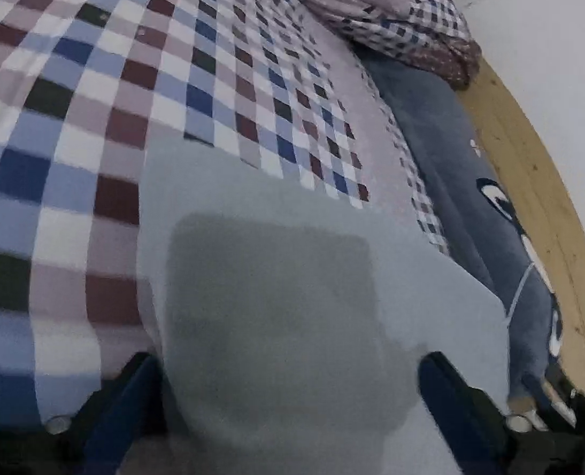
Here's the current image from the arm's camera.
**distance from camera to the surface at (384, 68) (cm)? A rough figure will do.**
approximately 88 cm

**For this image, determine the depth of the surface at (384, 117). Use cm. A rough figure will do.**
approximately 72 cm

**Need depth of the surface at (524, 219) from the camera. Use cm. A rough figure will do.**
approximately 84 cm

